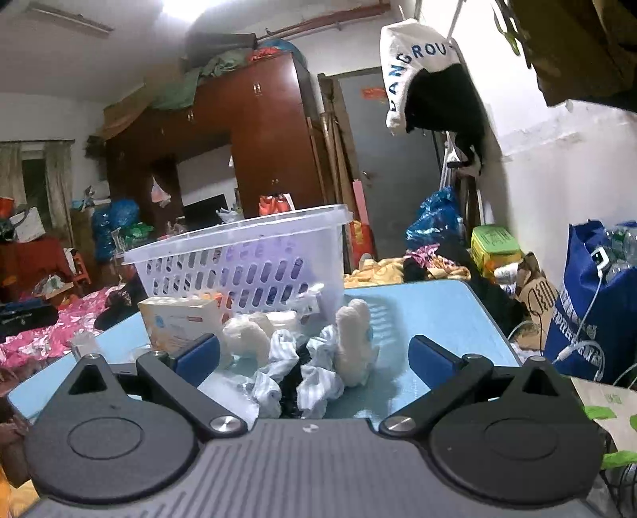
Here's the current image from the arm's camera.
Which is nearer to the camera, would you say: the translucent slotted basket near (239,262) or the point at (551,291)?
Closer: the translucent slotted basket near (239,262)
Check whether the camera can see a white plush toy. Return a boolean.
true
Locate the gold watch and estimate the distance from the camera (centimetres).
I can't tell, because I don't see any gold watch.
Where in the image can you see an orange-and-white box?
(178,323)
